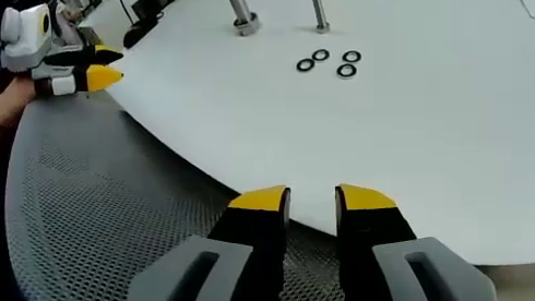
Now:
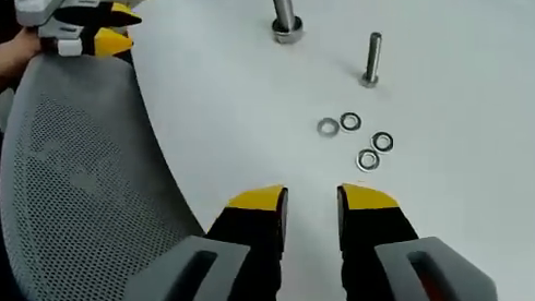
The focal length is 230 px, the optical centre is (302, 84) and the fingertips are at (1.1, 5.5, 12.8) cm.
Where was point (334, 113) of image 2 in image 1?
[306, 55]
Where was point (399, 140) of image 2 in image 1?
[363, 51]
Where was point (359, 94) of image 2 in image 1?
[319, 38]
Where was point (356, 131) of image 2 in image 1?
[327, 58]
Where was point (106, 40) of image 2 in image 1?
[98, 74]
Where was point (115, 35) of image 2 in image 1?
[105, 68]
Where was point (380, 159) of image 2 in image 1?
[356, 67]
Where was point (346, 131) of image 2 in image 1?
[320, 61]
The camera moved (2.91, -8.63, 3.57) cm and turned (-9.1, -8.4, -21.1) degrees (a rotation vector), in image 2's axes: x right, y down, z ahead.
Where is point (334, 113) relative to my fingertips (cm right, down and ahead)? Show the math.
Same point in image 1: (306, 55)
Lens distortion: small
Corrected for the turn = (306, 55) rotated by (9.1, 8.4, 21.1) degrees = (358, 27)
Parallax in y = 27 − 113 = -86 px
Pixels from centre = 27 − 84 = -57 px
Depth = (focal length × move down − pixels from centre × move ahead) / parallax = (230 × (-8.63) − (-57) × 3.57) / (-86) = (-1984.9 − (-203.49)) / (-86) = -1781.41 / (-86) = 20.7 cm
Right of the camera = (x − centre x) × depth / focal length = (334 − 302) × 20.7 / 230 = 2.9 cm
Down from the camera = (y − centre y) × depth / focal length = (113 − 84) × 20.7 / 230 = 2.6 cm
From the fingertips = (right, down, depth) − fingertips = (2.9, 2.6, 20.7) − (1.1, 5.5, 12.8) = (1.8, -2.9, 7.9) cm
If I closed now, would that point be between the fingertips? no
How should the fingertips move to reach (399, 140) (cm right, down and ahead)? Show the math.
Same point in image 1: (363, 51)
Lens distortion: small
Corrected for the turn = (363, 51) rotated by (9.1, 8.4, 21.1) degrees = (418, 44)
Parallax in y = 44 − 140 = -96 px
Pixels from centre = 44 − 84 = -40 px
Depth = (focal length × move down − pixels from centre × move ahead) / parallax = (230 × (-8.63) − (-40) × 3.57) / (-96) = (-1984.9 − (-142.8)) / (-96) = -1842.1 / (-96) = 19.2 cm
Right of the camera ≈ 8.8 cm
Down from the camera ≈ 5.1 cm
From the fingertips = (right, down, depth) − fingertips = (8.8, 5.1, 19.2) − (1.1, 5.5, 12.8) = (7.7, -0.4, 6.4) cm
If I closed now, would that point be between the fingertips? no
